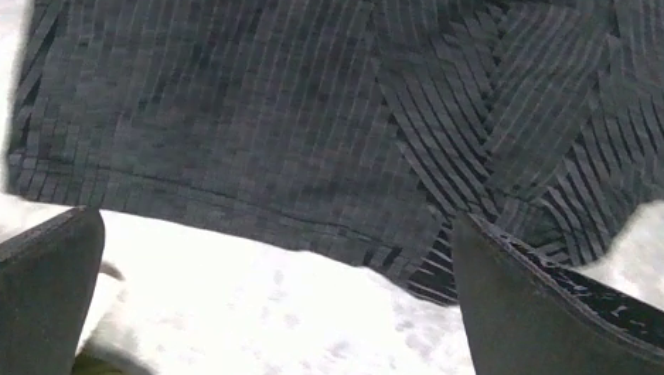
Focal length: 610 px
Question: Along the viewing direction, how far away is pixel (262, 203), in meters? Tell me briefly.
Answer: It's about 0.261 m away.

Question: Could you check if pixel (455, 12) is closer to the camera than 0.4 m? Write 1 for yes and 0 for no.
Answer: 1

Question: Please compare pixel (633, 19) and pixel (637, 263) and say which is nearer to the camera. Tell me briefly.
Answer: The closer one is pixel (633, 19).

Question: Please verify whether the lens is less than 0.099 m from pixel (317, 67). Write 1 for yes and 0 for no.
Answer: 0

